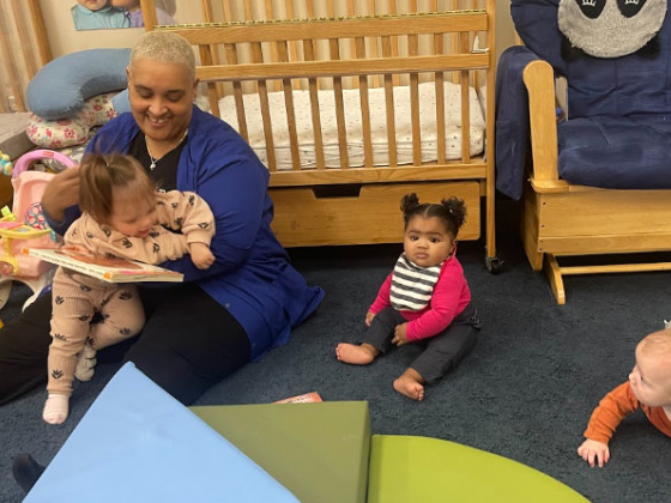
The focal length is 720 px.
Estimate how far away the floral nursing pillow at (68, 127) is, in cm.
258.0
